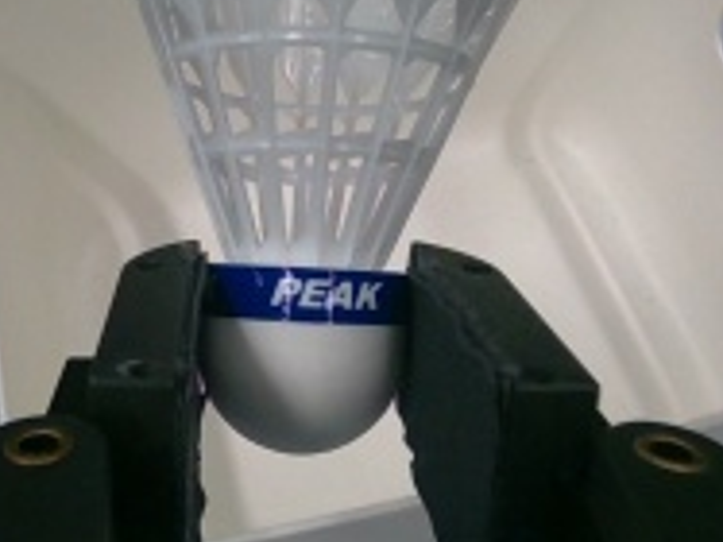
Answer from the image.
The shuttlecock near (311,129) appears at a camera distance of 0.077 metres.
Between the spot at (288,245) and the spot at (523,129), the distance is 0.310 metres.
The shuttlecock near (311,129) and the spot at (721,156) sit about 0.267 metres from each other.
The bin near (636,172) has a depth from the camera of 0.349 metres.
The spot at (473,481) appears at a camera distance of 0.079 metres.
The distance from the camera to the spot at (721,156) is 0.311 metres.
